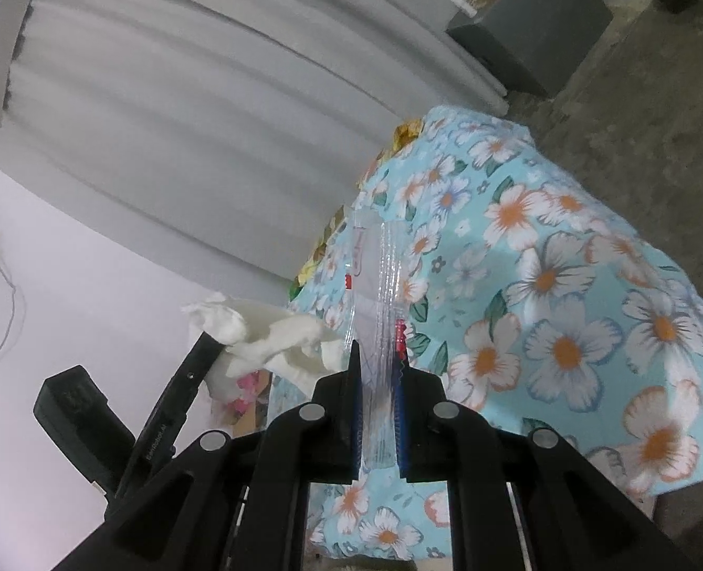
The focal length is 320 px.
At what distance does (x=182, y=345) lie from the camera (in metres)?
1.317

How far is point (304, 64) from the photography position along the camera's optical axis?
0.948 meters

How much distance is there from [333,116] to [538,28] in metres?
0.828

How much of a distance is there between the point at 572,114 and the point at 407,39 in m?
0.630

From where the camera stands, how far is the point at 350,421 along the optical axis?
0.258 ft

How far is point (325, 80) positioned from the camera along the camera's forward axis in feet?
3.258

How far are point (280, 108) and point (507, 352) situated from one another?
3.777 ft

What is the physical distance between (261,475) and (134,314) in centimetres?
148.4

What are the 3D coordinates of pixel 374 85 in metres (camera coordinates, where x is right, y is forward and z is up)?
(0.071, 1.018, 0.728)

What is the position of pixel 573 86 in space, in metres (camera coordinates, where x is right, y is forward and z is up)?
(0.766, 0.777, 0.696)

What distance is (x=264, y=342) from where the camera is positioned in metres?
0.207

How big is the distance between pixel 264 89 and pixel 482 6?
0.828 meters

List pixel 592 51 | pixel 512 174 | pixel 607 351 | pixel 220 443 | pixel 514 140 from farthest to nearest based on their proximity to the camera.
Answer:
1. pixel 592 51
2. pixel 514 140
3. pixel 512 174
4. pixel 607 351
5. pixel 220 443

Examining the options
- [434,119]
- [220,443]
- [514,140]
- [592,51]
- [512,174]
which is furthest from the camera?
[592,51]

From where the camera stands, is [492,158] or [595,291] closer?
[595,291]

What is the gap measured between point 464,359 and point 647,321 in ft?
0.436

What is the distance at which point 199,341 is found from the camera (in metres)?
0.205

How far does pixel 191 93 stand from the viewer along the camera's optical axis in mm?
946

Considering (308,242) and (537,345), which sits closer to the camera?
(537,345)

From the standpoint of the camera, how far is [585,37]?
26.76 inches

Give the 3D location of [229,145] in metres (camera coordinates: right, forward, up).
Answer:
(-0.482, 1.111, 0.533)

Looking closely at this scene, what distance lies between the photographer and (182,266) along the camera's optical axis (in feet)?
4.219

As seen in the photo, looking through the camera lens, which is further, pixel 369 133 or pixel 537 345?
pixel 369 133
